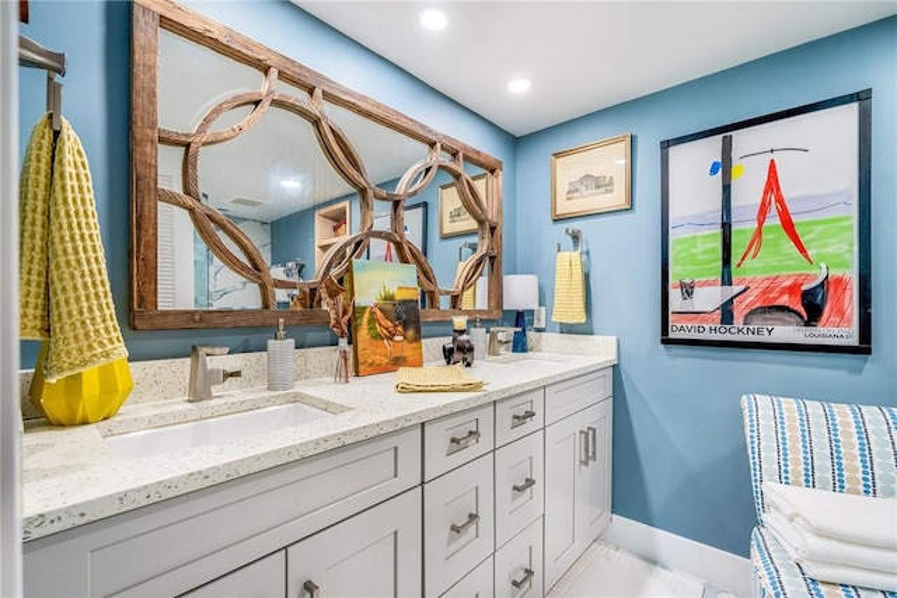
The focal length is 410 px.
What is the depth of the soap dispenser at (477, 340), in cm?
210.9
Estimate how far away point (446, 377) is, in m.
1.370
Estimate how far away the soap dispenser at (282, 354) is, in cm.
133.2
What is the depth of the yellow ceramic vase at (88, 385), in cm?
93.5
